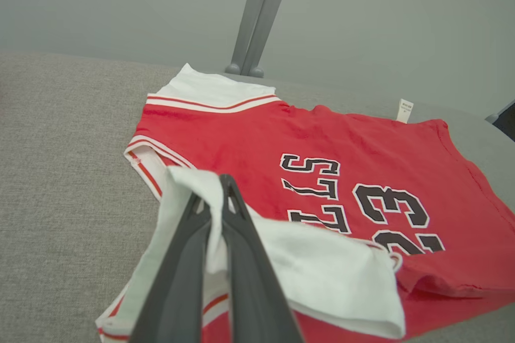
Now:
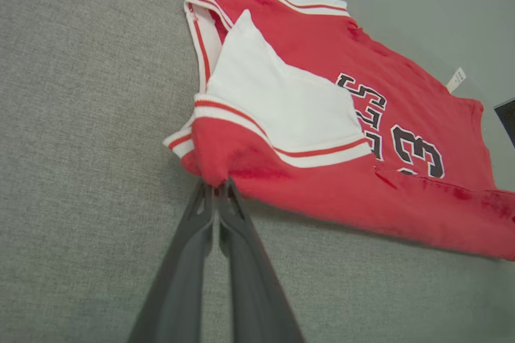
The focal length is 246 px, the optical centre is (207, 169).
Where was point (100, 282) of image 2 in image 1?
out of view
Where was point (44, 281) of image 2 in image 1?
out of view
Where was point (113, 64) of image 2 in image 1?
[54, 332]
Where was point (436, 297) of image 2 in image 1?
out of view
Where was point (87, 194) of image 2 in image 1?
out of view
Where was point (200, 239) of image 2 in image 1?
on the gripper
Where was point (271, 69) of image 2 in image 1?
hidden
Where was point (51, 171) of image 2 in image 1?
out of view
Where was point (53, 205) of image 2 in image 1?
out of view
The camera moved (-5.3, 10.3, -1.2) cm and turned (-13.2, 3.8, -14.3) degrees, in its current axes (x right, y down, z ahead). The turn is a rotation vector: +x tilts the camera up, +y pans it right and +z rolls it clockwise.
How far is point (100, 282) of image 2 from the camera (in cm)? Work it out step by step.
Match in image 1: out of view, so can't triangulate
Depth ≈ 12.5 cm
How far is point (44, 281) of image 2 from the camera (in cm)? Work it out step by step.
Match in image 1: out of view, so can't triangulate
Depth ≈ 11.6 cm
